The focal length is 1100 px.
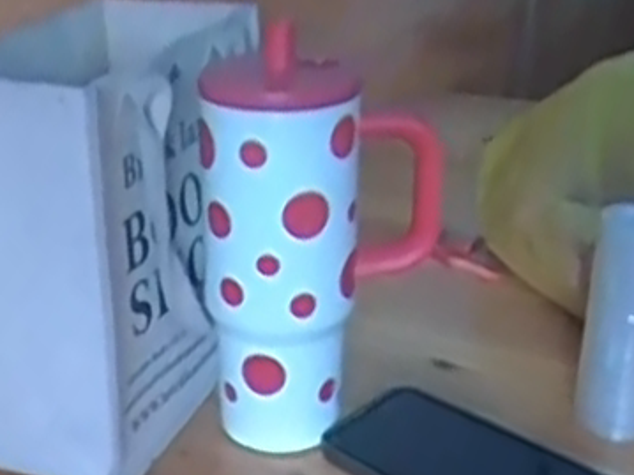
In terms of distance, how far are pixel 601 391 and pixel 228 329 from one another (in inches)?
9.86

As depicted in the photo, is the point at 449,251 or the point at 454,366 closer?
the point at 454,366

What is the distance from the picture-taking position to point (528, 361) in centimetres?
73.6

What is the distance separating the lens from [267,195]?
560mm

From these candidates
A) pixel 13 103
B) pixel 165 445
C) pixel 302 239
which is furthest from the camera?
pixel 165 445

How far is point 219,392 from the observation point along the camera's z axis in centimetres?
64.0

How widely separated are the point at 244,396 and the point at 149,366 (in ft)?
0.188

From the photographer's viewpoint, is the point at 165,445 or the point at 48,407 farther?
the point at 165,445

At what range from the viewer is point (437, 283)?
0.831m

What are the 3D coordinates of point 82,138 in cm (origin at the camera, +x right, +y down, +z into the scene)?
(-10.9, -4.6, 50.4)

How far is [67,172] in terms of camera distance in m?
0.514

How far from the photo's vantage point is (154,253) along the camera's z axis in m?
0.602

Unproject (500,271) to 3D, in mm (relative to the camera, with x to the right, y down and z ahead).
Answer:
(140, 26, 852)

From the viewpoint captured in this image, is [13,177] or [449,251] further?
[449,251]

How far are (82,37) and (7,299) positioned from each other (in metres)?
0.245

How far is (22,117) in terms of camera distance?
51.5 cm

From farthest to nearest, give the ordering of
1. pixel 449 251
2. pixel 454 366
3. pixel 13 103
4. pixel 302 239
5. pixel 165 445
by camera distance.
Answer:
1. pixel 449 251
2. pixel 454 366
3. pixel 165 445
4. pixel 302 239
5. pixel 13 103

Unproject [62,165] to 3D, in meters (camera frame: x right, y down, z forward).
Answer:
(-0.120, -0.034, 0.514)

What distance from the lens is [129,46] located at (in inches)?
28.84

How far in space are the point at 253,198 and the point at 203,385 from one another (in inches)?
6.41

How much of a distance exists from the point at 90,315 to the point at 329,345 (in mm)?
138

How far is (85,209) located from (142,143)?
0.203 ft

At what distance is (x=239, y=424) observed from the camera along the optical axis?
2.098 feet
